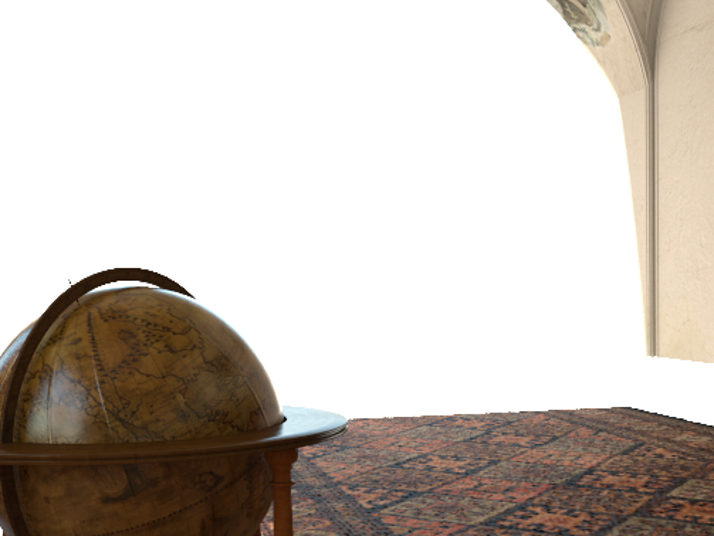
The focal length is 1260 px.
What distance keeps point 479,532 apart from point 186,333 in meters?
3.67

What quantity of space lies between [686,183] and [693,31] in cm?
215

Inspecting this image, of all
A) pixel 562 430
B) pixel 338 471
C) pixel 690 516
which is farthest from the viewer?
pixel 562 430

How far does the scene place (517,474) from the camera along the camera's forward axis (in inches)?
339

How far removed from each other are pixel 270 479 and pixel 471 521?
3684 mm

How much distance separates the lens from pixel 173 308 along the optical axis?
347 centimetres

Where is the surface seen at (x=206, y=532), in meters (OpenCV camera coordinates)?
(-0.40, 0.71, 3.33)

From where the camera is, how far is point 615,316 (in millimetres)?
21613

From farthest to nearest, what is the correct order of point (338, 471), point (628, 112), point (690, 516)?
point (628, 112) > point (338, 471) > point (690, 516)

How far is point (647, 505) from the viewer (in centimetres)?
738

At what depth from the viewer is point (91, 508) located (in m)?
3.20

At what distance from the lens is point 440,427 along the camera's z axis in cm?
1138

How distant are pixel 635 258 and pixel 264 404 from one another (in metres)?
18.0

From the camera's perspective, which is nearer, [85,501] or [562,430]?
[85,501]

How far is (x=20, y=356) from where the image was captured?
3.28 meters

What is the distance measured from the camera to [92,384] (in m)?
3.23

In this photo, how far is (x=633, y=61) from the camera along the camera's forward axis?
2053 centimetres

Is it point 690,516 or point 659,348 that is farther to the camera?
point 659,348

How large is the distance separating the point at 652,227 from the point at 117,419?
1792 centimetres

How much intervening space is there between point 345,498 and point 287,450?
458cm

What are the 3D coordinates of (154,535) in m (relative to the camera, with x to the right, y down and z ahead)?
(-0.53, 0.71, 3.25)

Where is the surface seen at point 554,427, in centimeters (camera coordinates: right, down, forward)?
(172, 141, 1120)

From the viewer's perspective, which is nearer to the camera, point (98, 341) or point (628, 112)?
point (98, 341)
